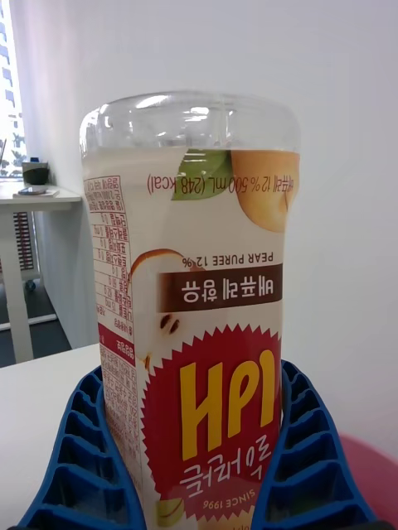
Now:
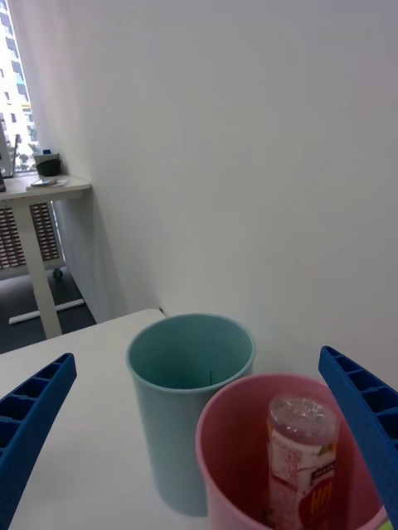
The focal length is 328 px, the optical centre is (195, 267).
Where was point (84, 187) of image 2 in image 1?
[74, 200]
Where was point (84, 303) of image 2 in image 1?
[56, 319]
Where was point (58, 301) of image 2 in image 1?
[31, 314]
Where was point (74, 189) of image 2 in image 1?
[62, 200]
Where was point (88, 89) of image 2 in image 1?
[91, 101]
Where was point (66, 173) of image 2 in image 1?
[54, 183]
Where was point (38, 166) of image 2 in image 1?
[25, 174]
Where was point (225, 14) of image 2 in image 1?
[263, 42]
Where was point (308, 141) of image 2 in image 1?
[350, 177]
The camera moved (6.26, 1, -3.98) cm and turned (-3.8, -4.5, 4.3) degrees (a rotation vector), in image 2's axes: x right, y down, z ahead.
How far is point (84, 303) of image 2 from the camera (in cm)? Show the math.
Same point in image 1: (56, 319)
Lens distortion: small
Corrected for the turn = (56, 319) rotated by (3.8, 4.5, -4.3) degrees = (90, 305)
Parallax in x = 90 - 84 = 6 px, too small to triangulate
Depth by eye ≈ 278.6 cm
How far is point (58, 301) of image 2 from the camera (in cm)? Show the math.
Same point in image 1: (31, 314)
Lens distortion: small
Corrected for the turn = (31, 314) rotated by (3.8, 4.5, -4.3) degrees = (66, 301)
Parallax in x = 66 - 58 = 8 px, too small to triangulate
Depth by eye ≈ 287.1 cm
